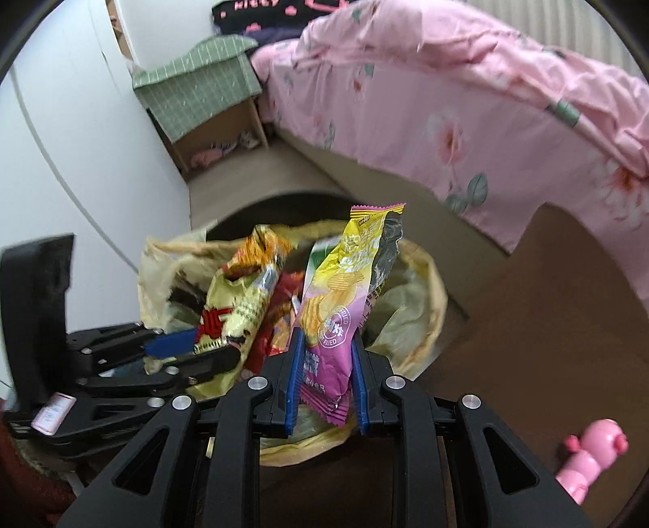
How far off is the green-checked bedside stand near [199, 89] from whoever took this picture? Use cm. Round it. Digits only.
94
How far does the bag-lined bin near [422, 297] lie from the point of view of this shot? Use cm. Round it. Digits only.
14
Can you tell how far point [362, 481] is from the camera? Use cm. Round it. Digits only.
9
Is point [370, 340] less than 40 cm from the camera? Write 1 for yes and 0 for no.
1
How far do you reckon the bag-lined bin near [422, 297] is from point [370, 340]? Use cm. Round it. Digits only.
4
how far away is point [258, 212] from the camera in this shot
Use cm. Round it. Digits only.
25
